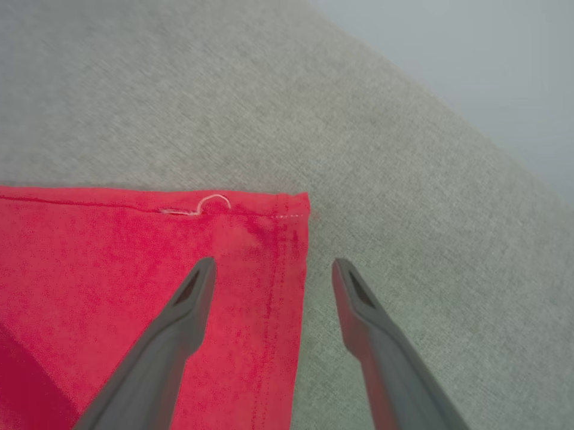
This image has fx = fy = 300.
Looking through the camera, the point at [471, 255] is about 19 cm away.
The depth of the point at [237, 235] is 16 cm.
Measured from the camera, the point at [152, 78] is 17 cm away.
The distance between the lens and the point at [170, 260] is 15 cm.
